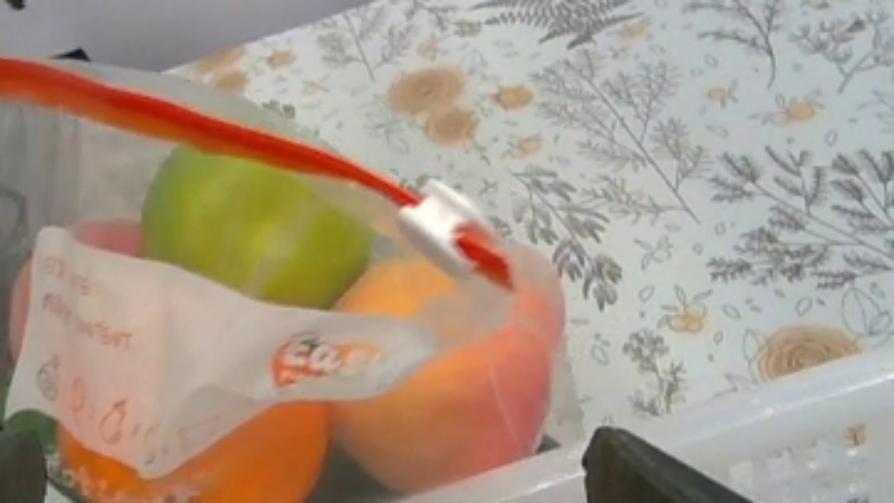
> After a horizontal flip of this frame, like a selfie preview, where would the green apple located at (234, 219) appear: left or right?
A) left
B) right
B)
> Which half of a mirrored copy of this photo contains the green apple, right or left?
A) left
B) right
B)
